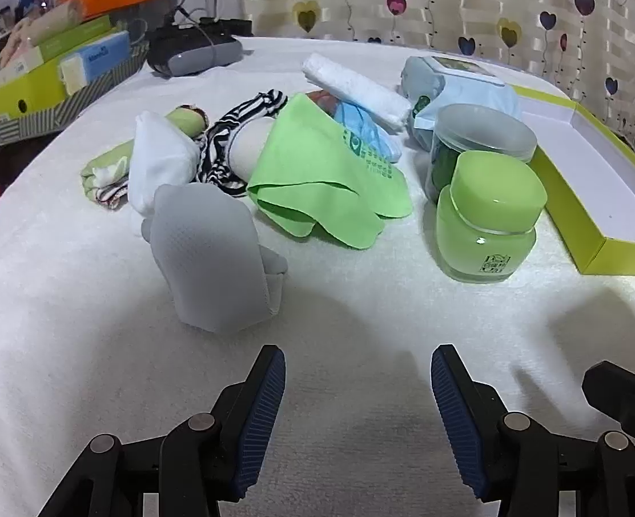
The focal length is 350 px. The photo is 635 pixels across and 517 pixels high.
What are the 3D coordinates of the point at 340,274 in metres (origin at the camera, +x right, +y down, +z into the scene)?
(0.012, 0.009, 0.189)

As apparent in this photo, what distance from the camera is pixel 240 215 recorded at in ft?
0.547

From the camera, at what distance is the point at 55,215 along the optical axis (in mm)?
233

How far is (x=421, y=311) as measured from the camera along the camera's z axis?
17.1 cm

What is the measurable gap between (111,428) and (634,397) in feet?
0.683

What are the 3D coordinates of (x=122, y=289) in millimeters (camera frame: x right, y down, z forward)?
(-115, 18, 183)

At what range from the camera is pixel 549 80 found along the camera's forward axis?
66.9 centimetres

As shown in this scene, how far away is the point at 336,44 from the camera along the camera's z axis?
53.0 centimetres

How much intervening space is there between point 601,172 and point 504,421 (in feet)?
1.146

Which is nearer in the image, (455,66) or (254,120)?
(254,120)

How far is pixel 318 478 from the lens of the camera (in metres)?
0.118

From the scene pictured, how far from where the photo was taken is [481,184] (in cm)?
15.1

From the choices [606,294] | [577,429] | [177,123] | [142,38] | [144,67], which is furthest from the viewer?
[142,38]

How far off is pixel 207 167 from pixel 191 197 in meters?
0.083

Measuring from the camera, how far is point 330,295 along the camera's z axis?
17.9 cm

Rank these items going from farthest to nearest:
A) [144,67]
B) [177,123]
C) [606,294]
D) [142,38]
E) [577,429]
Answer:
[142,38] > [144,67] > [177,123] > [606,294] > [577,429]

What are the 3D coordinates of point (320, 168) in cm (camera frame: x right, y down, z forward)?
(0.1, -4.9, 18.8)

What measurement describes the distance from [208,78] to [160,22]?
0.489m

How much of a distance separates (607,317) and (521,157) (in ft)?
0.377

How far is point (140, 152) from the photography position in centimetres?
19.4

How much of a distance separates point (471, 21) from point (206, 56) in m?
0.564

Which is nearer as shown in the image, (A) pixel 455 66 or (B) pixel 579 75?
(A) pixel 455 66
